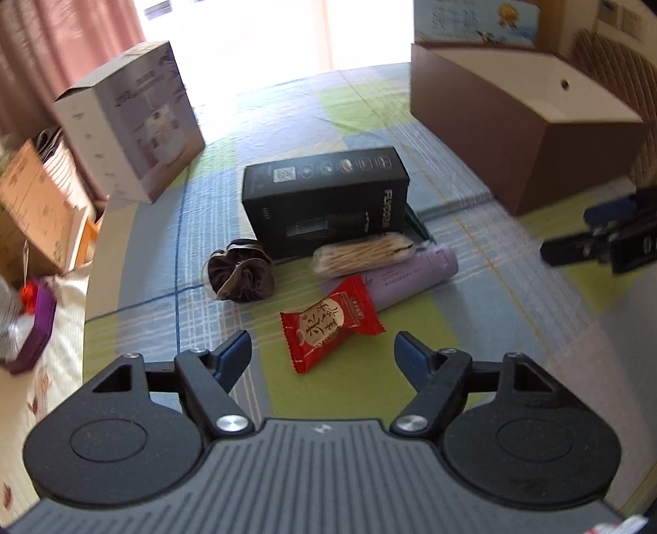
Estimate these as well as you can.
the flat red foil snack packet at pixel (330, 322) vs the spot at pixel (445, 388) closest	The spot at pixel (445, 388).
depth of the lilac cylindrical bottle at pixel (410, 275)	0.231 metres.
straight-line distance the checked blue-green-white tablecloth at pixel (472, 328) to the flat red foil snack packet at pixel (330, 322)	0.115 metres.
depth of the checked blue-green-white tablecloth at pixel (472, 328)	0.219 metres.
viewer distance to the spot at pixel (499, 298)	0.231 metres.
